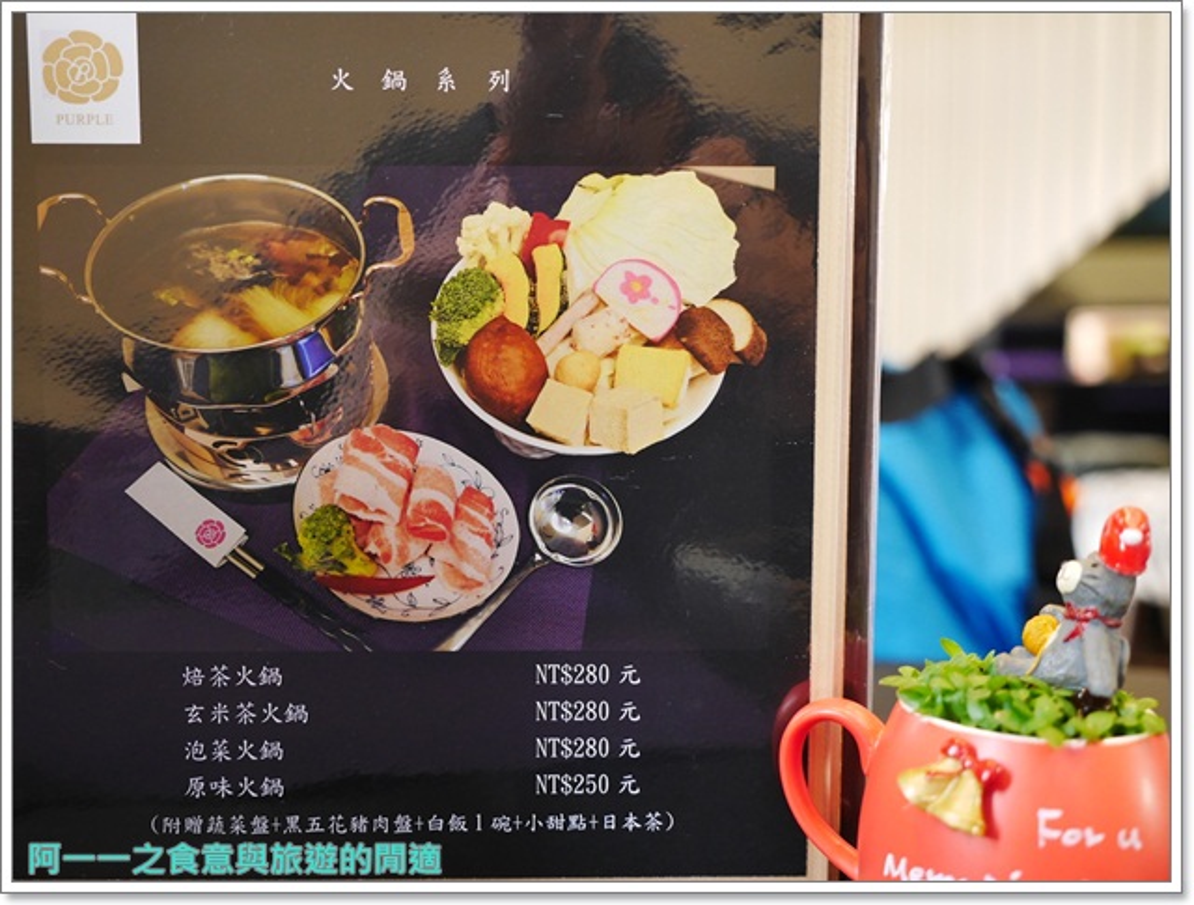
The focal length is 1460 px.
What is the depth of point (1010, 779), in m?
0.370
